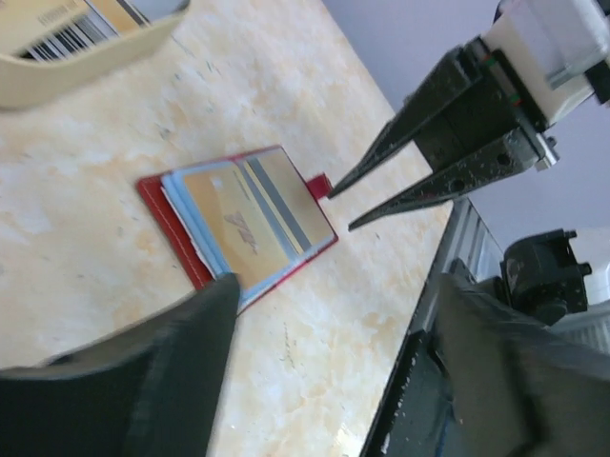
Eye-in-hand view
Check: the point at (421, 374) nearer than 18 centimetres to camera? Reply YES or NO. NO
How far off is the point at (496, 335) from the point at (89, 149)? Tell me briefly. About 24.2 centimetres.
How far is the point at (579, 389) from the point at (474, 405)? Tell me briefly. My estimate is 5.1 centimetres.
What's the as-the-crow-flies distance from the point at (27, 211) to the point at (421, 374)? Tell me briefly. Around 34.1 centimetres.
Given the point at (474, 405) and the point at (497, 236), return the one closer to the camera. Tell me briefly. The point at (474, 405) is closest.
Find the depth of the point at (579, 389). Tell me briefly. 5.8 centimetres, roughly.
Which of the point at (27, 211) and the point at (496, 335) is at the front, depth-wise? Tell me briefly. That's the point at (496, 335).
